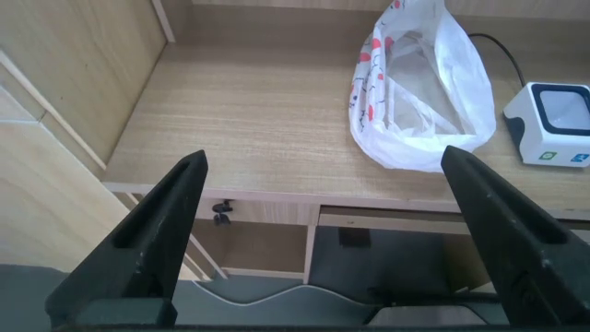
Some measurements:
Estimate depth: pixel (x=517, y=51).
[A] 500.8 cm
[B] 60.9 cm
[C] 248.1 cm
[D] 122.9 cm

B

Pixel (x=179, y=244) and pixel (x=65, y=310): which of them is farther from the lens?
[A] pixel (x=65, y=310)
[B] pixel (x=179, y=244)

B

From where this photo was taken, how far away is pixel (x=215, y=264)?
[A] 184.6 cm
[B] 88.3 cm

B

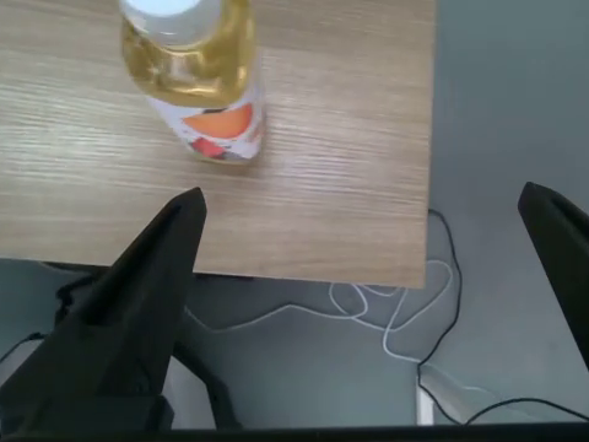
Estimate depth: pixel (x=286, y=174).
[A] 154.0 cm
[B] 72.1 cm
[C] 329.0 cm
[D] 33.8 cm

D

Pixel (x=394, y=262) and pixel (x=488, y=298): which of them is farther from the lens?
[A] pixel (x=488, y=298)
[B] pixel (x=394, y=262)

A

From where this photo was taken, how far away is pixel (x=207, y=317)?
[A] 105.4 cm
[B] 195.2 cm

A

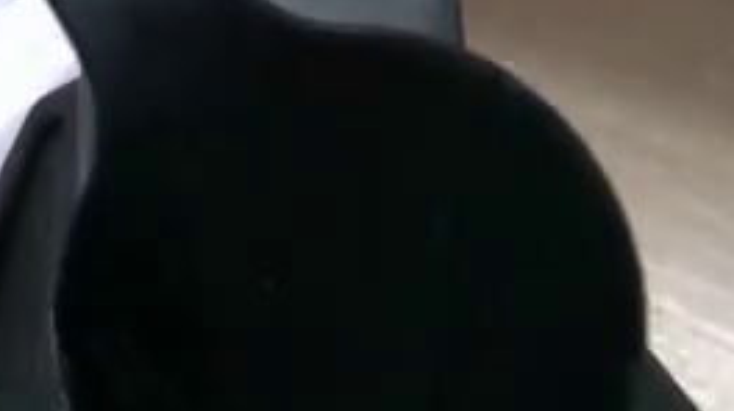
Estimate depth: pixel (x=613, y=18).
[A] 38.7 cm
[B] 24.3 cm

A

Pixel (x=729, y=398) and pixel (x=512, y=40): which of them is farther from the lens?
[A] pixel (x=512, y=40)
[B] pixel (x=729, y=398)

A

From where this photo was taken, how far away is pixel (x=613, y=65)?
[A] 37.9 cm
[B] 68.3 cm
[C] 123.3 cm
[D] 21.0 cm

A

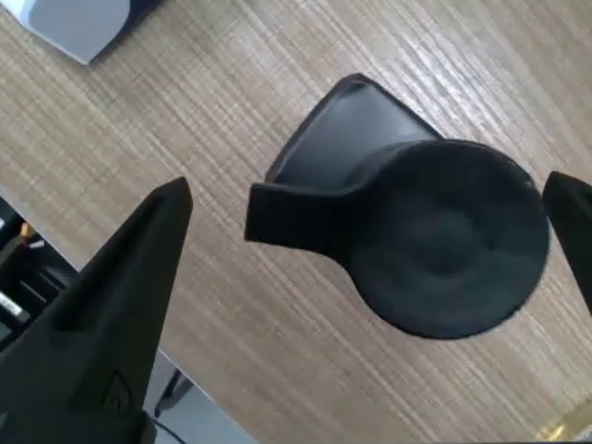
Estimate depth: pixel (x=574, y=424).
[A] 12.0 cm
[B] 33.6 cm
[C] 20.0 cm
[D] 7.1 cm

C

From where this photo was taken, how far away is pixel (x=142, y=86)?
[A] 37.5 cm
[B] 19.6 cm

B

